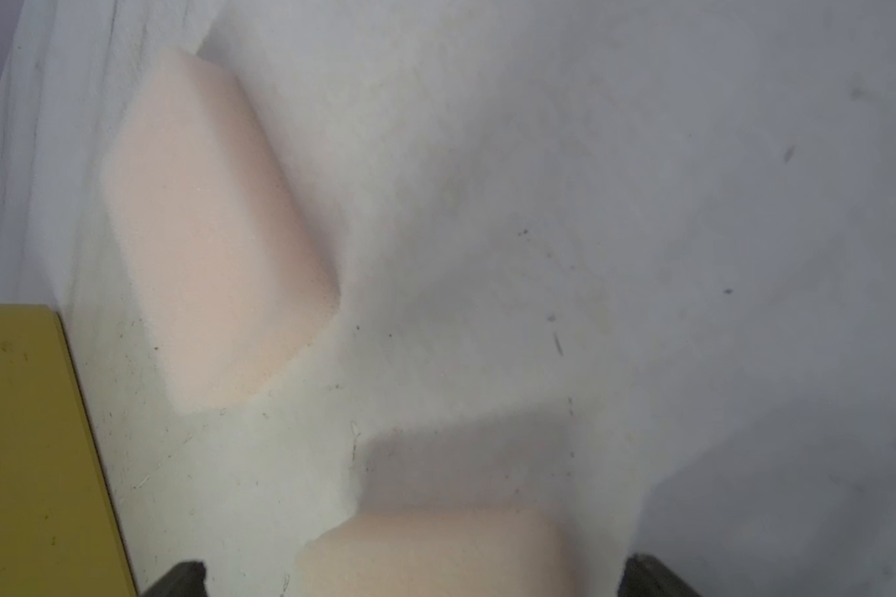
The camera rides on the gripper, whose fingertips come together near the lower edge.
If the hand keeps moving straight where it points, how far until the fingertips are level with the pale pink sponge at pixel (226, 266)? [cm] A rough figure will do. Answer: 8 centimeters
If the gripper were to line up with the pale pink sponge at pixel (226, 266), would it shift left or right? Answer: Left
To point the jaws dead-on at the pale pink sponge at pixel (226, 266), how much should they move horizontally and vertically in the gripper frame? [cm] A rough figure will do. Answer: 6 centimeters to the left; 4 centimeters up
